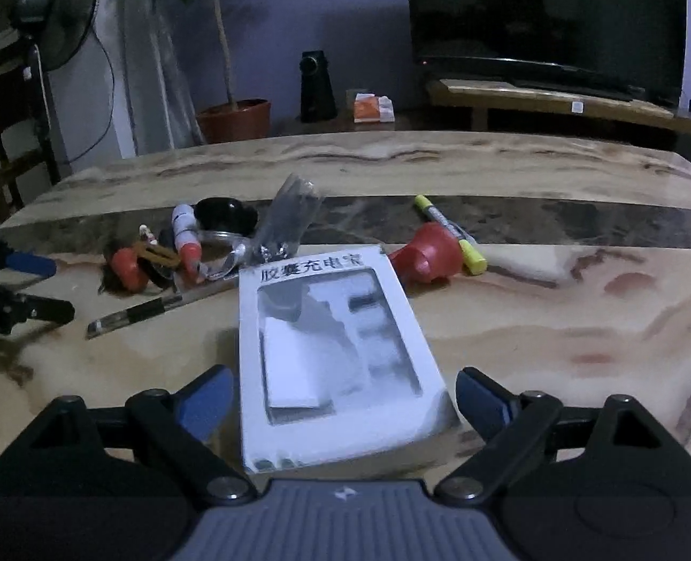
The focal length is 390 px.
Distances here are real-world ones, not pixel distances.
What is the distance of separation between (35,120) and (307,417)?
4.361ft

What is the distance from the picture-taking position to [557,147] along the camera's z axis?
0.547 metres

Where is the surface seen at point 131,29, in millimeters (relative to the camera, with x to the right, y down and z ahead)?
(-731, -856, 1023)

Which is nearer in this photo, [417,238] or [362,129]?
[417,238]

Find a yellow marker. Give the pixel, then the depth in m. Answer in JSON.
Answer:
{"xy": [473, 259], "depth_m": 0.277}

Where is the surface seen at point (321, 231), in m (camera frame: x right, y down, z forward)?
(-0.021, -0.044, 0.359)

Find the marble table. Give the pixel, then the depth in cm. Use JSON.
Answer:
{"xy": [586, 313], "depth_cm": 23.9}

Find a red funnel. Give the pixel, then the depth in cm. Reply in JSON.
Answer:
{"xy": [426, 254], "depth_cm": 26.6}

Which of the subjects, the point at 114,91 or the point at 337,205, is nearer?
the point at 337,205

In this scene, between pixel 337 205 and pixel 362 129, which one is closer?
pixel 337 205

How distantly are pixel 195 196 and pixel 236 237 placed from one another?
18.4 centimetres

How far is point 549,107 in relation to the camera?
3.291 ft

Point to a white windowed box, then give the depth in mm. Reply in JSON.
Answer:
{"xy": [335, 351], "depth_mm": 169}

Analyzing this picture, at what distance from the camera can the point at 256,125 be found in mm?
1163

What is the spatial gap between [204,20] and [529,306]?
1.645m

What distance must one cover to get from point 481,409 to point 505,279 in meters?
0.187

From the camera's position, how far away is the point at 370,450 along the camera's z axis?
0.130 meters

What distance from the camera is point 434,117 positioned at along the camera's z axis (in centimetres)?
121.5

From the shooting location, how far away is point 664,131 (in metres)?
0.996

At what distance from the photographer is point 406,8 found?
4.067 feet

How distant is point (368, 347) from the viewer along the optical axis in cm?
16.9
